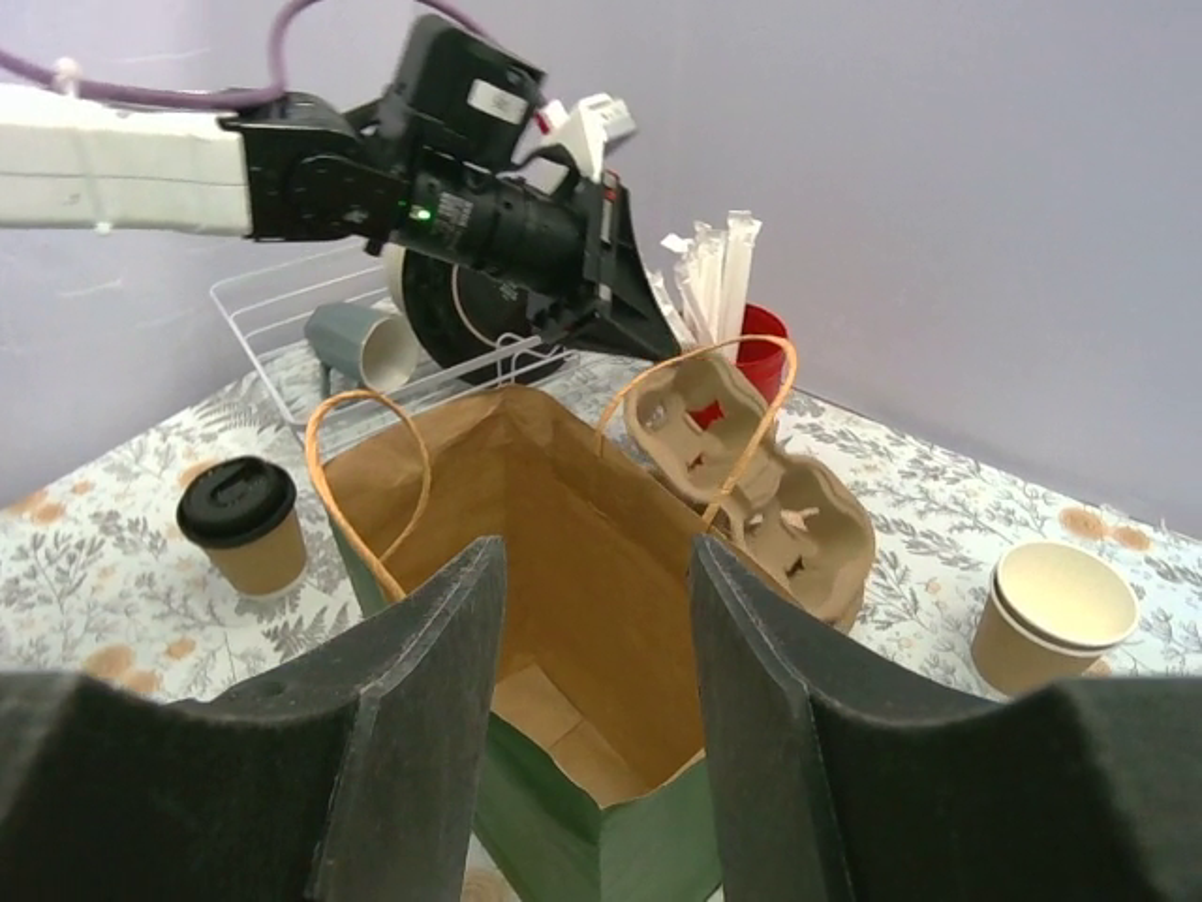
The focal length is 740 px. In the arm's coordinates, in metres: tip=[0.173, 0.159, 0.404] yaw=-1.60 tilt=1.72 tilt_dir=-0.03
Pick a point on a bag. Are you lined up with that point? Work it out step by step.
Bag: pixel (594, 812)
Spot straight below the gripper: (610, 824)
Gap right in the image ≈ -0.005 m
Gap up in the image ≈ 0.002 m
Image right, in the arm's axes = (cos(yaw), sin(yaw)) = (cos(-1.60), sin(-1.60)) = (-0.029, -1.000)
Image up, in the arm's axes = (-sin(yaw), cos(yaw)) = (1.000, -0.029)
Move = gap right × image right + gap up × image up = -0.005 × (-0.029, -1.000) + 0.002 × (1.000, -0.029) = (0.002, 0.005) m
Target = tip + move = (0.173, 0.159) + (0.002, 0.005) = (0.175, 0.164) m
Length of the move = √(0.002² + 0.005²) = 0.005 m
Lined up (within 0.02 m)? 0.005 < 0.02, so yes
